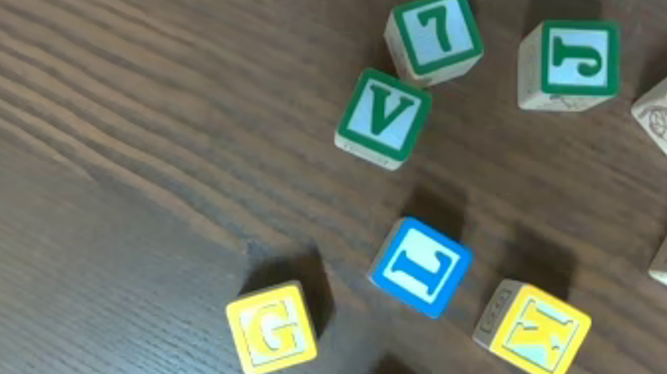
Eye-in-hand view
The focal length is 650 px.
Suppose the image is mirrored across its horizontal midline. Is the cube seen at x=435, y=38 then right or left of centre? Right.
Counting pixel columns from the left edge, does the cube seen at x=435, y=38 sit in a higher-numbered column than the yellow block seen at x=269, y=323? Yes.
